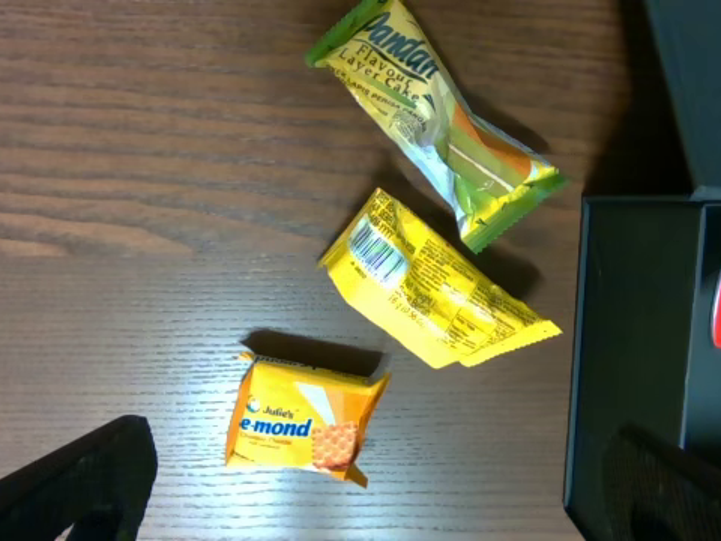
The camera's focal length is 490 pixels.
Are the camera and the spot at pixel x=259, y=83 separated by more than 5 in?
Yep.
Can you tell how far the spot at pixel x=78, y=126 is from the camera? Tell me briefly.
Somewhere near 9.0 in.
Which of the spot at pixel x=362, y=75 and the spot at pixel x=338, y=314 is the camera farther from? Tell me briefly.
That's the spot at pixel x=338, y=314.
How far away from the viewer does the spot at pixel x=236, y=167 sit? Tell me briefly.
About 9.3 in from the camera.
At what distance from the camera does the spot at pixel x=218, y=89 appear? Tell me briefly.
I'd estimate 9.0 in.
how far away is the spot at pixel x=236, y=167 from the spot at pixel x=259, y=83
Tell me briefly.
Looks like 1.6 in.
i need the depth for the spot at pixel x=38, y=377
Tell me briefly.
Estimated at 9.7 in.
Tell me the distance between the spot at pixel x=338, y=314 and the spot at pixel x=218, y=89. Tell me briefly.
Estimated: 4.8 in.
